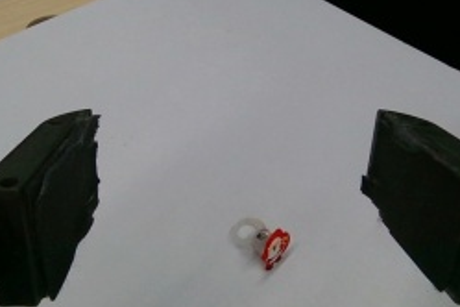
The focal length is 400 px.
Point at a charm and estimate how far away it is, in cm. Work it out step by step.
Position in the image: (252, 235)
Edge pixels: (240, 221), (282, 254)
Apparent span = √((282 − 240)² + (254 − 221)²) = 53 px
Physical span ≈ 3.4 cm
Depth = focal length × physical span / apparent span = 400 × 3.4 / 53 = 25.7 cm
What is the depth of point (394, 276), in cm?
24.7
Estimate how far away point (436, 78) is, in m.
0.387
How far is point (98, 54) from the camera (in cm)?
35.3
